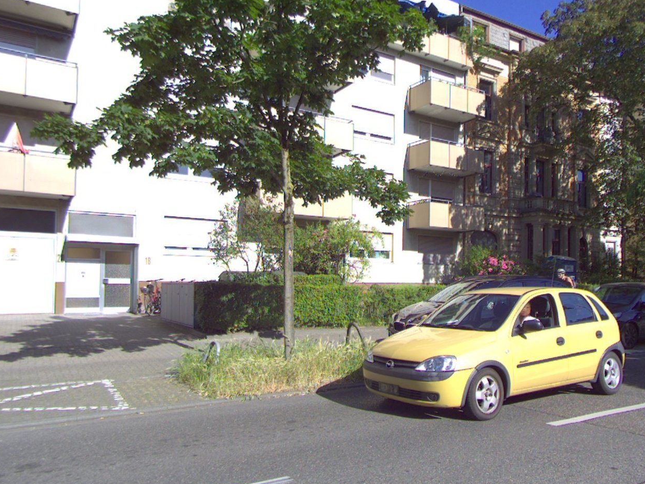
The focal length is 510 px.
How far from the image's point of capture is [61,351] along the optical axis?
9.16 meters

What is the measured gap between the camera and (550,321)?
677 centimetres

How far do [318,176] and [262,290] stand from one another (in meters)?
4.50

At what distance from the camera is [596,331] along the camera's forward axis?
6777 millimetres

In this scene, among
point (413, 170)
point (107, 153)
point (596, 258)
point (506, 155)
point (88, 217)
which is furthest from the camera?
point (596, 258)

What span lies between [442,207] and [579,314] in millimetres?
16849

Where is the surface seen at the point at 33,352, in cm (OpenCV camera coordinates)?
(-524, 193, 911)

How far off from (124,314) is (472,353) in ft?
42.1

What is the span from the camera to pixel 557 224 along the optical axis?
29045mm

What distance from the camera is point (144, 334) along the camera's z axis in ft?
37.6

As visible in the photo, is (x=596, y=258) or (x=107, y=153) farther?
(x=596, y=258)

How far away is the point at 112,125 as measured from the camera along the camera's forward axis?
601 cm

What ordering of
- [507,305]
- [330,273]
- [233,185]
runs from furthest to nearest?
[330,273] > [233,185] > [507,305]

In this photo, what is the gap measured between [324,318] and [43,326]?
23.0 feet

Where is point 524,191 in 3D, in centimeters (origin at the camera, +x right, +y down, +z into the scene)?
(1131, -267, 2901)

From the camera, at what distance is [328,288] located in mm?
13457

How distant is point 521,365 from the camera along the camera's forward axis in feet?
19.3

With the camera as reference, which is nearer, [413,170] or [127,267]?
[127,267]

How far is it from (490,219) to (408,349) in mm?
23347

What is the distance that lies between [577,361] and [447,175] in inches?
811

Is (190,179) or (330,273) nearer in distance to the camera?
(330,273)

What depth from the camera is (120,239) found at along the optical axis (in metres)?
17.7

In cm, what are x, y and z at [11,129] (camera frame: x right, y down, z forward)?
(-909, -314, 1496)
